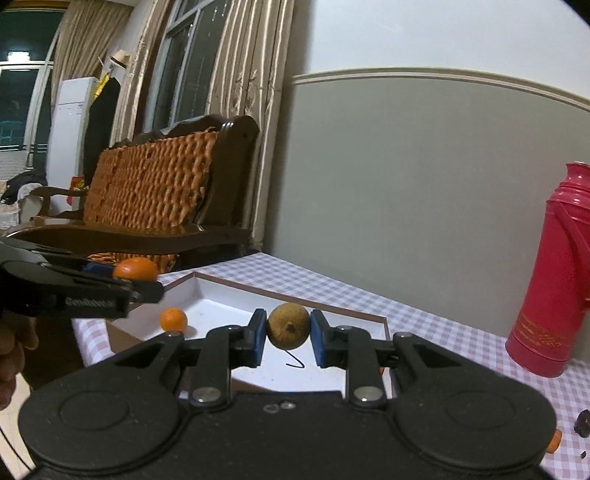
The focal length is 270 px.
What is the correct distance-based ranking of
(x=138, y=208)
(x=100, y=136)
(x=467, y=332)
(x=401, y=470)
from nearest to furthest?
(x=401, y=470) < (x=467, y=332) < (x=138, y=208) < (x=100, y=136)

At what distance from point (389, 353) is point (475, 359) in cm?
41.2

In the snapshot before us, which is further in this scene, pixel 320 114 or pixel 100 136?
pixel 100 136

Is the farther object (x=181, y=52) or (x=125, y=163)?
(x=181, y=52)

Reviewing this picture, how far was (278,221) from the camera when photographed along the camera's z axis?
0.834m

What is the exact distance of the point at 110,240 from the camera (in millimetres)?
473

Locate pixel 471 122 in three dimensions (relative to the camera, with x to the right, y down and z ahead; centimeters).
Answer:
(40.2, -28.1, 45.7)

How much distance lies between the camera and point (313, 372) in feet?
1.045

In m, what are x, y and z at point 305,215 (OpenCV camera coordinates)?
(0.047, -0.098, 0.769)

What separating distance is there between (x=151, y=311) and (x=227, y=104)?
2.403 ft

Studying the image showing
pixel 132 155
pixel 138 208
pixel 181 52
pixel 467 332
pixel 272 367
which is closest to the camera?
pixel 272 367

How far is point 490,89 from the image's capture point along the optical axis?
40.9cm

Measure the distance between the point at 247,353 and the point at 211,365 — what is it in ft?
0.081

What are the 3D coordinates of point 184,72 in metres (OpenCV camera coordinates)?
(-0.620, -1.061, 1.316)

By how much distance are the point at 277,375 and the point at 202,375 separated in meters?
0.266

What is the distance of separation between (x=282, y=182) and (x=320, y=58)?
421 mm

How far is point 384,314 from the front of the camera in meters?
0.510

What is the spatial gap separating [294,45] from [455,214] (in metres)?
0.747

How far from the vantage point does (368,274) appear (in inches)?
26.09

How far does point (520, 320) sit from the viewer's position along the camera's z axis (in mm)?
360

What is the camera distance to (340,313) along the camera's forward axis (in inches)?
15.94

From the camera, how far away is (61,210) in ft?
6.204
